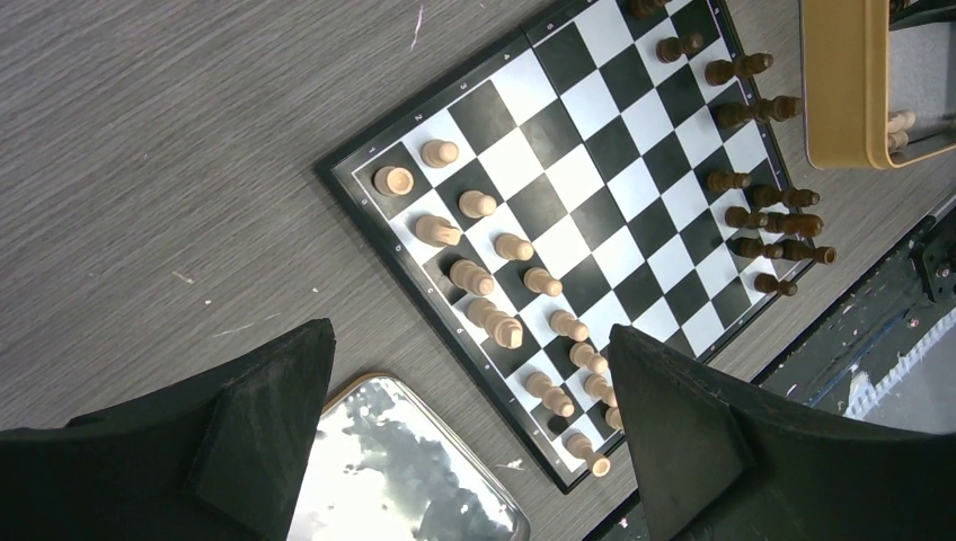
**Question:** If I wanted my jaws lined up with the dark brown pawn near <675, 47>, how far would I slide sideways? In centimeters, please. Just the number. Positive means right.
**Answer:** 13

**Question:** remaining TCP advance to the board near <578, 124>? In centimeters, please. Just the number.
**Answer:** 18

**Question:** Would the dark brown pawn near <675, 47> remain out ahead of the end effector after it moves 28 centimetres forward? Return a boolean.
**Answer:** False

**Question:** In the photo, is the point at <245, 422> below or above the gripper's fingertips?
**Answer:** Below

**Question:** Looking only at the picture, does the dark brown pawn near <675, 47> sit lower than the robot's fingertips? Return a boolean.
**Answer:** False

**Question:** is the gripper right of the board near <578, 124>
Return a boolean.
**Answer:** False

